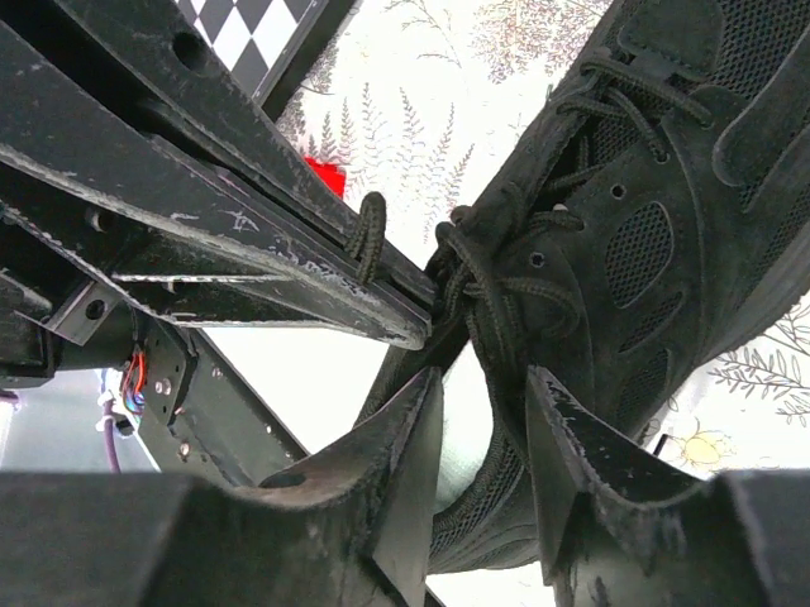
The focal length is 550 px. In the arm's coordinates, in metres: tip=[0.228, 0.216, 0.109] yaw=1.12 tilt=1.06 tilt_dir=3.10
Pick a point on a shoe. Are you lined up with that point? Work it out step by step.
Shoe: pixel (672, 201)
Spot straight below the gripper: (501, 375)
Gap right in the image ≈ 0.042 m
Gap up in the image ≈ 0.049 m
Image right, in the arm's axes = (cos(yaw), sin(yaw)) = (cos(1.12), sin(1.12)) = (0.436, 0.900)
Image up, in the arm's axes = (-sin(yaw), cos(yaw)) = (-0.900, 0.436)
Move = gap right × image right + gap up × image up = 0.042 × (0.436, 0.900) + 0.049 × (-0.900, 0.436) = (-0.026, 0.059) m
Target = tip + move = (0.228, 0.216) + (-0.026, 0.059) = (0.202, 0.275) m
Length of the move = √((-0.026)² + 0.059²) = 0.064 m
Lined up (within 0.02 m)? 0.064 ≥ 0.02, so no
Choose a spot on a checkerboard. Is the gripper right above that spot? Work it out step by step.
Checkerboard: pixel (247, 28)
Spot straight below the gripper: (501, 375)
Gap right in the image ≈ -0.253 m
Gap up in the image ≈ 0.222 m
Image right, in the arm's axes = (cos(yaw), sin(yaw)) = (cos(1.12), sin(1.12)) = (0.436, 0.900)
Image up, in the arm's axes = (-sin(yaw), cos(yaw)) = (-0.900, 0.436)
Move = gap right × image right + gap up × image up = -0.253 × (0.436, 0.900) + 0.222 × (-0.900, 0.436) = (-0.310, -0.131) m
Target = tip + move = (0.228, 0.216) + (-0.310, -0.131) = (-0.082, 0.085) m
Length of the move = √((-0.310)² + (-0.131)²) = 0.337 m
Lined up (within 0.02 m)? 0.337 ≥ 0.02, so no
